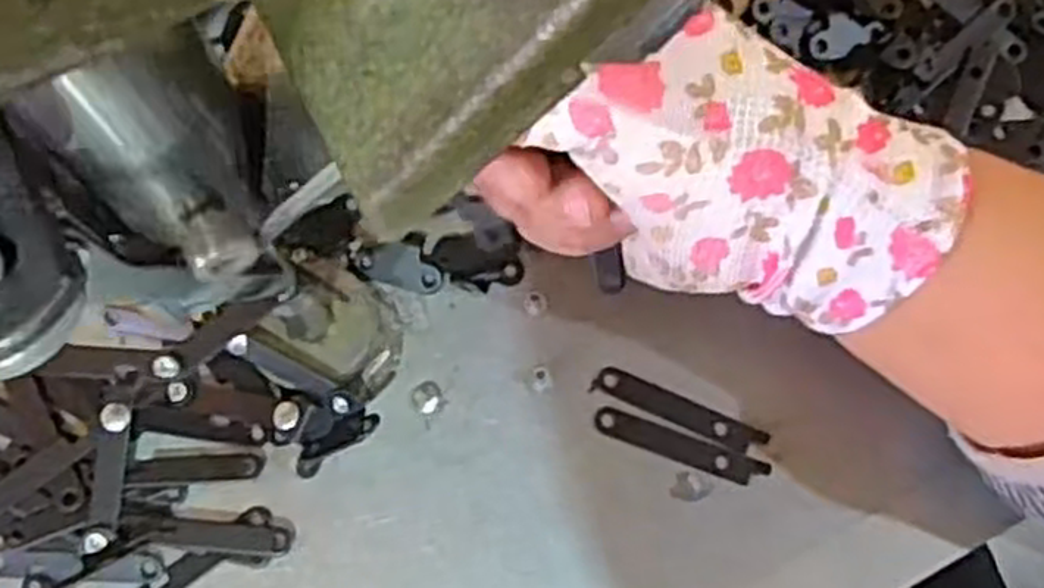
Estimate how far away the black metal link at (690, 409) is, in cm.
32.7
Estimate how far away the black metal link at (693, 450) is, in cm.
32.3
